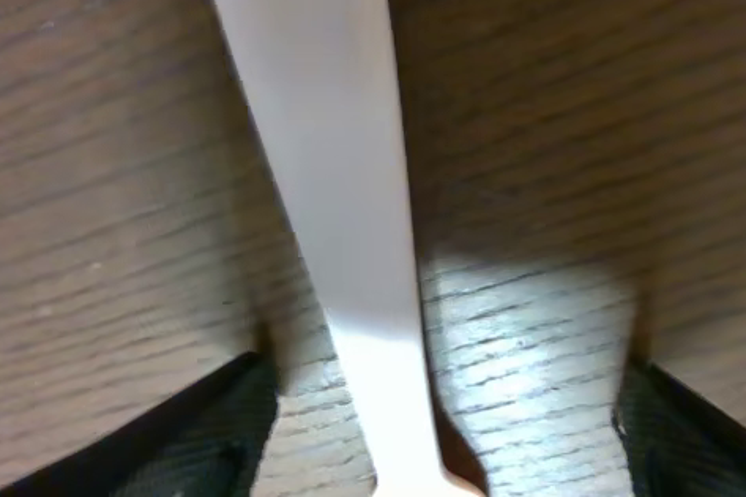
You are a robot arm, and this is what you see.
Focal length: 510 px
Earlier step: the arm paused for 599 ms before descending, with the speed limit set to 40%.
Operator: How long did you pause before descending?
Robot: I paused for 599 ms before descending.
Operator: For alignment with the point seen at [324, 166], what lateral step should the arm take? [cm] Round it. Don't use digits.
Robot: Left two centimetres
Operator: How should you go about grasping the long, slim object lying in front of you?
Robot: Close the fingers gently across its narrow sides and keep the grip steady, since its smooth surface could slip.
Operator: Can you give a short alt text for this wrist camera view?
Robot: Pale, slender object on wood-grain surface between dark gripper fingertips
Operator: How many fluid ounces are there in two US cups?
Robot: 16 fluid ounces
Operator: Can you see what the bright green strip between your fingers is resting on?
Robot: The strip is not green but pale whitish-grey, and it rests on a brown surface with wood grain.
